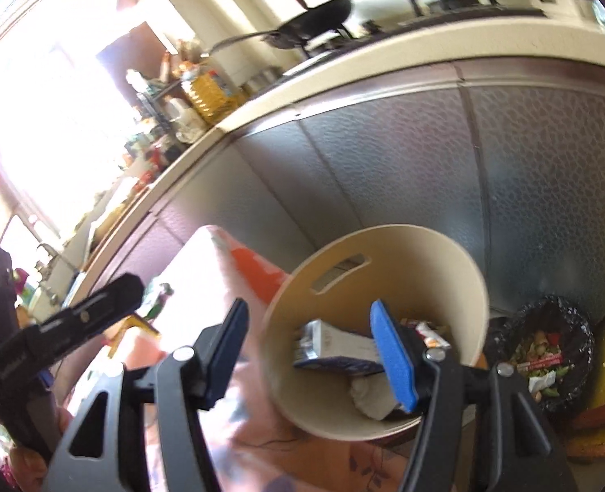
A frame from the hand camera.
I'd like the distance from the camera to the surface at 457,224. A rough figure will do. Roughly 454mm from the viewpoint.
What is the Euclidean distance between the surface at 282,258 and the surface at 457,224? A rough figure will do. My estimate is 740mm.
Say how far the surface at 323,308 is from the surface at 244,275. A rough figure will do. Straight line: 209mm.
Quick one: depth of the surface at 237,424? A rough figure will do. The depth is 142mm.
